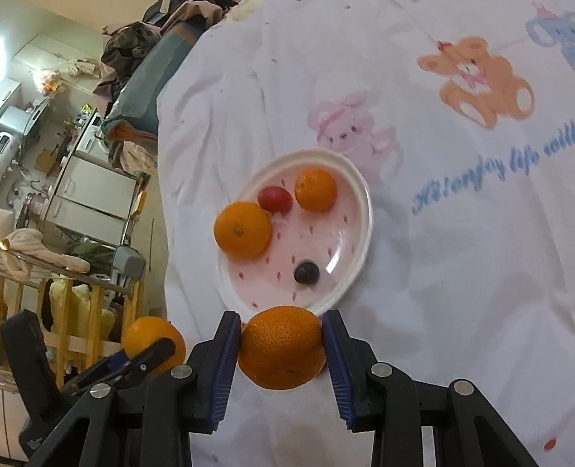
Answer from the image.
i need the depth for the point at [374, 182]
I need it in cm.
The depth is 25.4 cm.

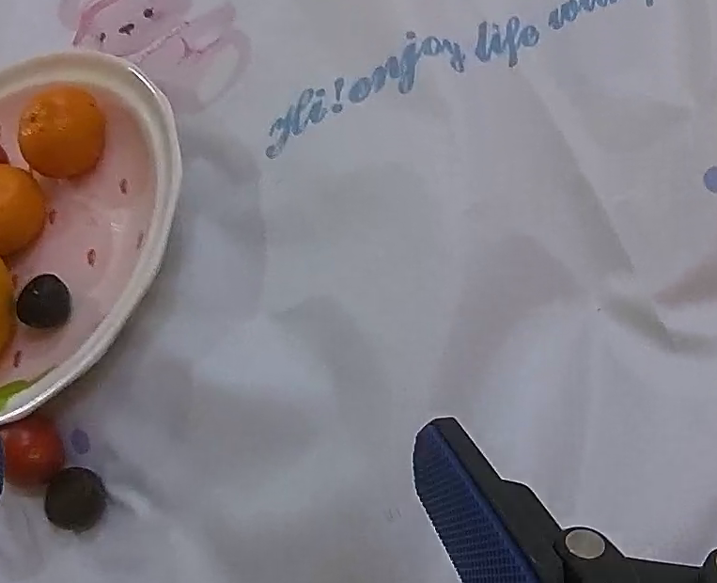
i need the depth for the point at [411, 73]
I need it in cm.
The depth is 21.4 cm.

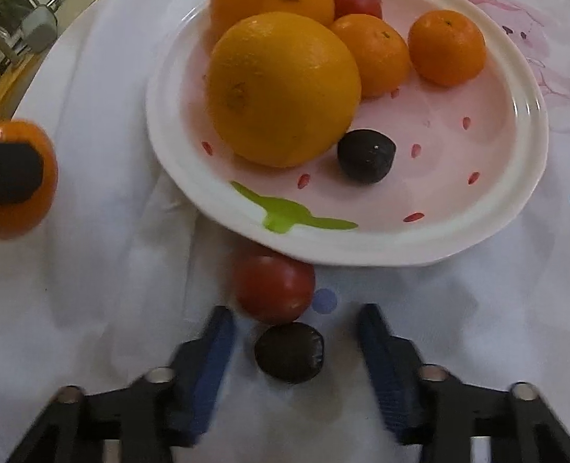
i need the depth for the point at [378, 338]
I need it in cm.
The depth is 9.4 cm.

